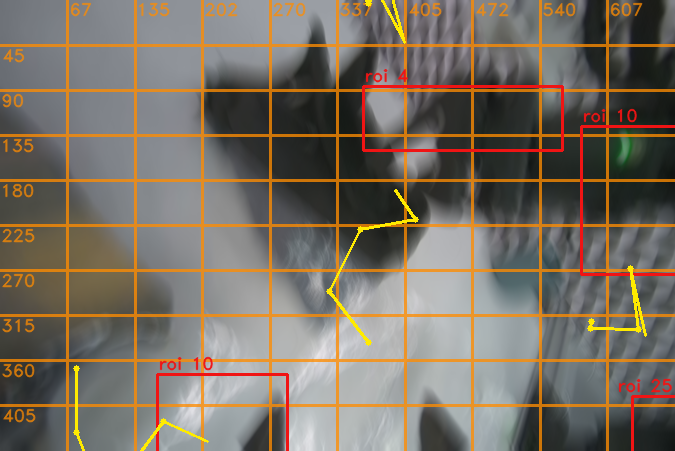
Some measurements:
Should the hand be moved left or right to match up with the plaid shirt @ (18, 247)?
Should be left.
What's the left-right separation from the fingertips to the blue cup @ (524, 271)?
My estimate is 11.5 inches right.
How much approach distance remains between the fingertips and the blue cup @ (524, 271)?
Estimated 10.9 inches.
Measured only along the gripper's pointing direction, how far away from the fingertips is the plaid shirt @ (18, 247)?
Around 2.1 inches forward.
